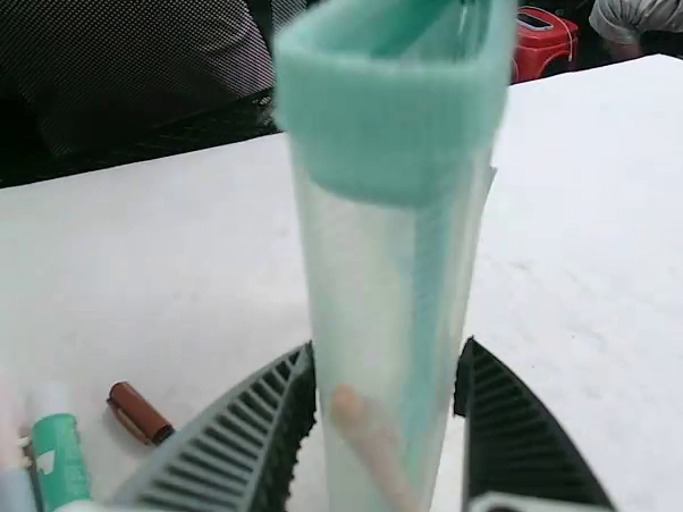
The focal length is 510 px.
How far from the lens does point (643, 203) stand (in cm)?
40.7

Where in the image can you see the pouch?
[390,120]

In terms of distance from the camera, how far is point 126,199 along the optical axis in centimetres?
39.9

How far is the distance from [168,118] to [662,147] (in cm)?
56.7

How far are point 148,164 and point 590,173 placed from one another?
37.6 centimetres

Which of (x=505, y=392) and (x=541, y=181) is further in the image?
(x=541, y=181)

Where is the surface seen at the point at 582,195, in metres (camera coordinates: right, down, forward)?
(0.193, -0.048, 0.411)

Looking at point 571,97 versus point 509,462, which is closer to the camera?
point 509,462

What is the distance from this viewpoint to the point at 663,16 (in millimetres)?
1672

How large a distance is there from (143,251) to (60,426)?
0.142m

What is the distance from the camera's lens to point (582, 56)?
1.967 metres

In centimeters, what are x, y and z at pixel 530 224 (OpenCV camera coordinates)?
(14.1, -2.4, 38.1)

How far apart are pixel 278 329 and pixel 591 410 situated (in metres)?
0.175

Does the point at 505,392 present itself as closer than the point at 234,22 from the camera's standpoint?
Yes

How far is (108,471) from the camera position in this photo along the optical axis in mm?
238

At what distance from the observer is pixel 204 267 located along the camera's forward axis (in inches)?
13.44

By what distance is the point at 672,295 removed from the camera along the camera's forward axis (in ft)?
1.087

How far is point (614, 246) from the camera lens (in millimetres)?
366
